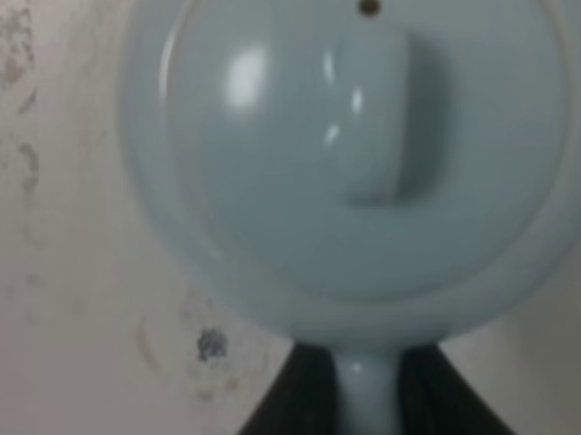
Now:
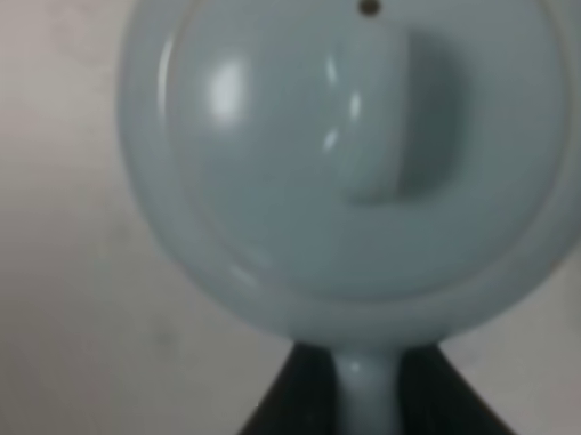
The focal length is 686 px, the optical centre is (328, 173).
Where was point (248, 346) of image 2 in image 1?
[23, 312]
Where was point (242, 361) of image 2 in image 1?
[13, 328]
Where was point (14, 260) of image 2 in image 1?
out of view
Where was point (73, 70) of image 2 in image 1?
out of view
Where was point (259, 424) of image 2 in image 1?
on the gripper
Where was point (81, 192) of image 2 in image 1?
out of view
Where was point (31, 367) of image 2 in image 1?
out of view
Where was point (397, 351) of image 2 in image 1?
on the gripper
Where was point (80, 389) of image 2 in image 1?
out of view
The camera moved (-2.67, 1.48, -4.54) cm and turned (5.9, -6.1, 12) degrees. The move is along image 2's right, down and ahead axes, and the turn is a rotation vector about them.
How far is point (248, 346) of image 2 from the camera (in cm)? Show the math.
In image 1: (23, 312)
Lens distortion: small
Corrected for the turn = (23, 312) rotated by (-5.9, 6.1, -12) degrees = (141, 433)
Disparity in x = 141 - 248 = -107 px
Pixels from centre = 141 - 328 = -187 px
Depth = (focal length × move right - pixels from centre × move ahead) / disparity = (686 × (-2.67) - (-187) × (-4.54)) / (-107) = (-1831.62 - 848.98) / (-107) = -2680.6 / (-107) = 25.1 cm
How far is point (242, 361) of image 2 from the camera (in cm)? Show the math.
In image 1: (13, 328)
Lens distortion: small
Corrected for the turn = (13, 328) rotated by (-5.9, 6.1, -12) degrees = (134, 451)
Disparity in x = 134 - 242 = -108 px
Pixels from centre = 134 - 328 = -194 px
Depth = (focal length × move right - pixels from centre × move ahead) / disparity = (686 × (-2.67) - (-194) × (-4.54)) / (-108) = (-1831.62 - 880.76) / (-108) = -2712.38 / (-108) = 25.1 cm
